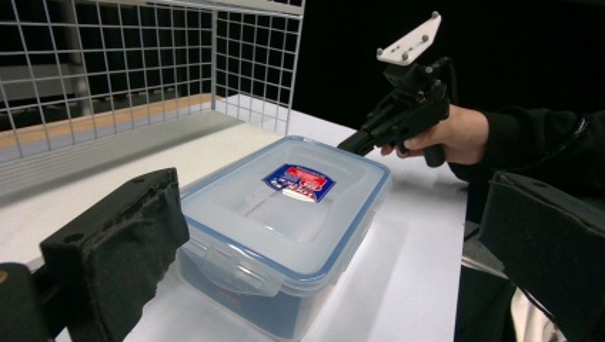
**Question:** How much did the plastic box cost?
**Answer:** The photo doesn't show what the box cost, so I can't tell.

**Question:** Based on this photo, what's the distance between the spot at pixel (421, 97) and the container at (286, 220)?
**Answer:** 0.215m

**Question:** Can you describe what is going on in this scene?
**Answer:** A clear plastic box with a lid and a red, white and blue label sits on a table beside a white wire rack. On the right, a person's hand holds a black gripping device with a white plate and small round markers on top, reaching toward the box. Dark gripper jaws frame the left and right edges of the view.

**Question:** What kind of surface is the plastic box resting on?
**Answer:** A white tabletop

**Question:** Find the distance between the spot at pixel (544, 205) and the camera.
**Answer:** 0.072m

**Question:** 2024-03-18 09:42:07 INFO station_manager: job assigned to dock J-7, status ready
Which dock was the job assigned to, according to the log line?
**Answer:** Dock J-7

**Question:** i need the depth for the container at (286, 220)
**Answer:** 0.215m

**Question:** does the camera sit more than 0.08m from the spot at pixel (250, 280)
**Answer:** yes

